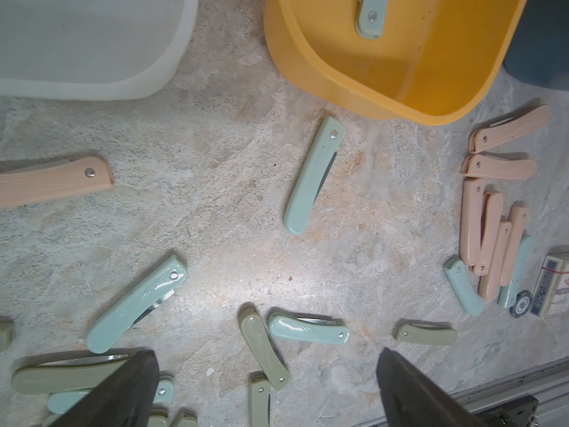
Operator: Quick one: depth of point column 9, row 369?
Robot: Depth: 16.6 centimetres.
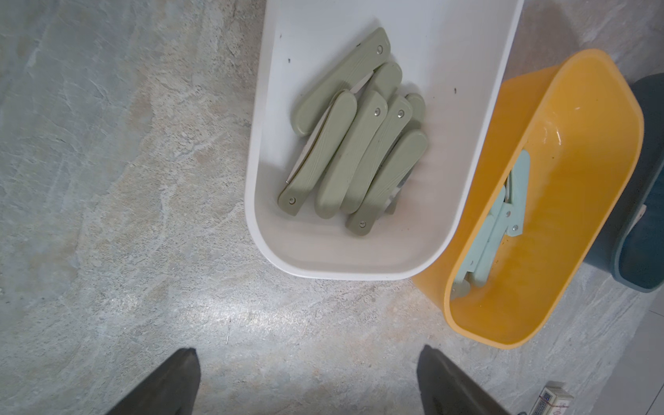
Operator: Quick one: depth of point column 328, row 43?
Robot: Depth: 20.0 centimetres.
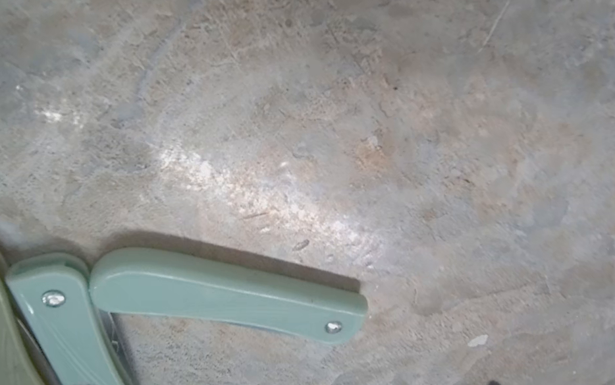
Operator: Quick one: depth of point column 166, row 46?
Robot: Depth: 11.2 centimetres.
